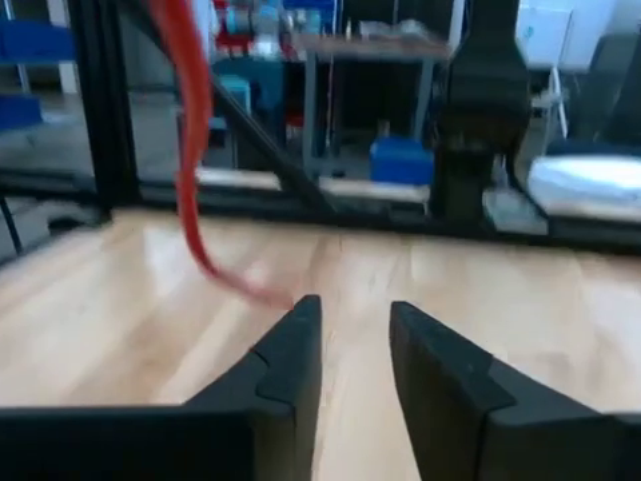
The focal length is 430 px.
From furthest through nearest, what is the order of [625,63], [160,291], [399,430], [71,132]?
1. [71,132]
2. [625,63]
3. [160,291]
4. [399,430]

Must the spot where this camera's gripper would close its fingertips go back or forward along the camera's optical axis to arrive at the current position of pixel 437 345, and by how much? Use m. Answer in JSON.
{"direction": "back", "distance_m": 0.030}

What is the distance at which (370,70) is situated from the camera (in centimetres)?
288.4

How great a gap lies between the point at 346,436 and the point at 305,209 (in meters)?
0.270

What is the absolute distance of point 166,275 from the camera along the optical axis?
0.334 metres

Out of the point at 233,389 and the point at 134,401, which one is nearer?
the point at 233,389

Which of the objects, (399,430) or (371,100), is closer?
(399,430)

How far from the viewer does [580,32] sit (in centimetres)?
361.3

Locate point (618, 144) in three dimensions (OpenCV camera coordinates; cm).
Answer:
(163.7, -52.4, 236.7)

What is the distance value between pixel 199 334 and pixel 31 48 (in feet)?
12.573

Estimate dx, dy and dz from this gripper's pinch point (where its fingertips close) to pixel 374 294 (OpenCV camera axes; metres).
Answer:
(0.030, 0.021, 0.210)

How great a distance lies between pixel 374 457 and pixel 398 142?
1.936 m

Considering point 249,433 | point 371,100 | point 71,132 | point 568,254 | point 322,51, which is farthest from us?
point 71,132

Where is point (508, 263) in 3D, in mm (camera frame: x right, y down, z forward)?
(162, 20, 375)

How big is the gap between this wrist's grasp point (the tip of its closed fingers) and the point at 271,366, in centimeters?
4.4

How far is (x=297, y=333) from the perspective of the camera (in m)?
0.082

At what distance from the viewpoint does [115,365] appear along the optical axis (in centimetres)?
23.5

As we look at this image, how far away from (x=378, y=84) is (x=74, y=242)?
110.53 inches

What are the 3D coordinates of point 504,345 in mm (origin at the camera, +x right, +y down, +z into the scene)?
(113, 65, 266)

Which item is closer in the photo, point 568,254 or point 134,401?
point 134,401

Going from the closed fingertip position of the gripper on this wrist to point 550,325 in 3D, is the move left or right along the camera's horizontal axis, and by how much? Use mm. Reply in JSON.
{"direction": "right", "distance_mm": 144}

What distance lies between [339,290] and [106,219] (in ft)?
0.844

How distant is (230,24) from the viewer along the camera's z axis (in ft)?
7.024

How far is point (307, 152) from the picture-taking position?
2322 millimetres

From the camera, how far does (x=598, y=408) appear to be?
0.220 meters

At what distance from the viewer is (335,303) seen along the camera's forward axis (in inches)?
12.02

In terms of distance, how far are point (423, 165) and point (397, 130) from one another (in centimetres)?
119.9
